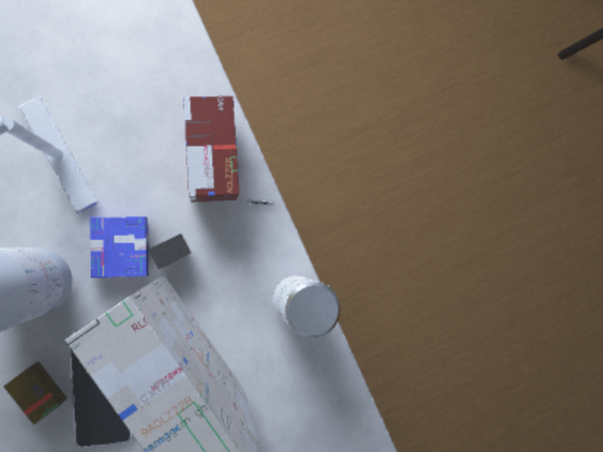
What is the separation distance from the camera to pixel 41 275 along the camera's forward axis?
0.520 metres

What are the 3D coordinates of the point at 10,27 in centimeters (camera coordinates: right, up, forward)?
(-39.0, 26.7, 63.0)

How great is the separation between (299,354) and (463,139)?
1.022 m

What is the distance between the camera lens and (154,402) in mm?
373

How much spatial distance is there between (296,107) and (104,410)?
38.80 inches

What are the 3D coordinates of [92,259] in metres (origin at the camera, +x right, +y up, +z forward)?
(-0.270, -0.044, 0.613)

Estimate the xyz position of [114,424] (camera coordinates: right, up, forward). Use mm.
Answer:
(-247, -264, 627)

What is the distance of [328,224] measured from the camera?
4.548ft

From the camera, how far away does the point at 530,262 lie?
1.497 m

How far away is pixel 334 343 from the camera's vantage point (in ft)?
2.280

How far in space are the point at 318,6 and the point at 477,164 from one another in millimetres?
657

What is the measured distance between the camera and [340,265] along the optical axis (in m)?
1.388

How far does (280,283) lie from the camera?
67.4cm

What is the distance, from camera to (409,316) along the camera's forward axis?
1.420m

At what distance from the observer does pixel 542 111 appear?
60.01 inches

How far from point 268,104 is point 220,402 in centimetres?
105.6
